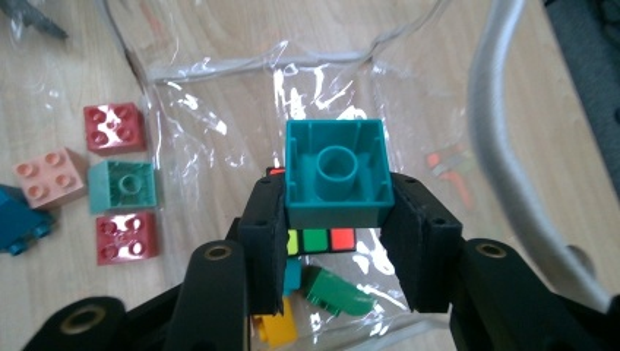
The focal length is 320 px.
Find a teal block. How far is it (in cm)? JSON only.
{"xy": [122, 180], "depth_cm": 20.9}
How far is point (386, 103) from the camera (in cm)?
28.9
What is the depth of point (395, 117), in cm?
28.9
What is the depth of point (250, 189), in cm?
25.0
